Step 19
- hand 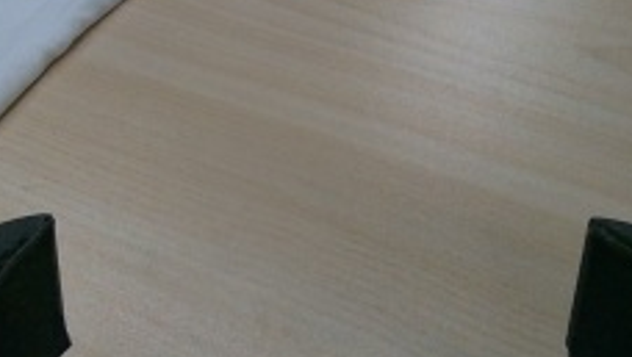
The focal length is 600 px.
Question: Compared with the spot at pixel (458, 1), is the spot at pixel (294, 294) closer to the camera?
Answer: Yes.

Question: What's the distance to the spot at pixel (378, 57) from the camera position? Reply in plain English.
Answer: I'd say 180mm.

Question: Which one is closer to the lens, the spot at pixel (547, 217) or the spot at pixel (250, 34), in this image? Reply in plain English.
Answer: Closer: the spot at pixel (547, 217)

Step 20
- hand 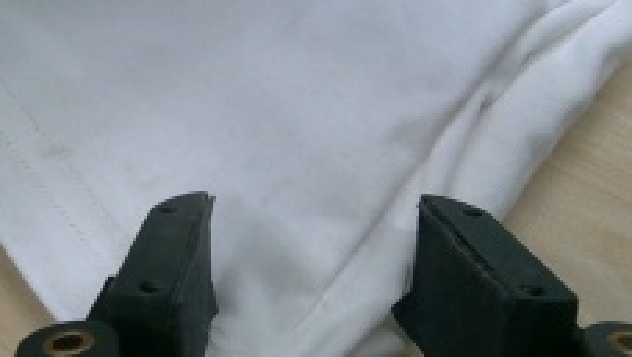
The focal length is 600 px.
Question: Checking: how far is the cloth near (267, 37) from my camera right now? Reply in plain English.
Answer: Close to 150mm.

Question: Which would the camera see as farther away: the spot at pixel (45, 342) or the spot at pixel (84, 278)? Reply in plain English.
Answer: The spot at pixel (84, 278) is deeper.

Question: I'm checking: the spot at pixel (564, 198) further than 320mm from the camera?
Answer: No.

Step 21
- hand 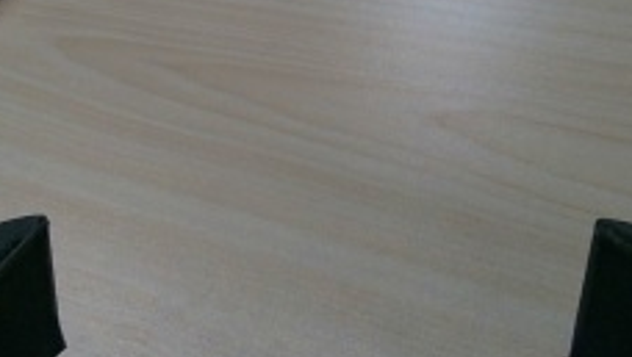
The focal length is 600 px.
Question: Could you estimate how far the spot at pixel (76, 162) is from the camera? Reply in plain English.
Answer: I'd say 184mm.

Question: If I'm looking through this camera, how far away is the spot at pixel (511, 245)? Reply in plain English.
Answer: Roughly 159mm.

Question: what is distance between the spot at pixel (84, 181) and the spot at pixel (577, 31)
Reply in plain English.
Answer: Best guess: 168mm.

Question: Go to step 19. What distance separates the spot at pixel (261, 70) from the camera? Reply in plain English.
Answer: 176mm or so.

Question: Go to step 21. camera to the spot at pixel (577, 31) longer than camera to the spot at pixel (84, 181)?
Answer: Yes.

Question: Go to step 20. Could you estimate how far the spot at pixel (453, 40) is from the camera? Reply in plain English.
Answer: The spot at pixel (453, 40) sits about 142mm away.

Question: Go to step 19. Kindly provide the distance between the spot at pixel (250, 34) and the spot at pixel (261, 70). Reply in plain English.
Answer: Best guess: 18mm.

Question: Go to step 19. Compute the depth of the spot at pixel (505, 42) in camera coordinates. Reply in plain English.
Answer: Its depth is about 184mm.

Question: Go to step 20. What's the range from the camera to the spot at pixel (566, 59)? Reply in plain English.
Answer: The depth is 137mm.

